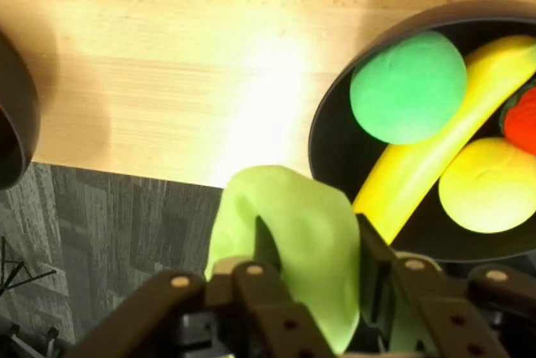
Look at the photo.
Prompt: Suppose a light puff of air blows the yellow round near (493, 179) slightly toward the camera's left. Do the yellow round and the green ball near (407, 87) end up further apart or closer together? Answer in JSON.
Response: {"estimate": "closer together"}

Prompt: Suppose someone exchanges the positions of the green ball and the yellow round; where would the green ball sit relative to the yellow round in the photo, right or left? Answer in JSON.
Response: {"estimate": "right"}

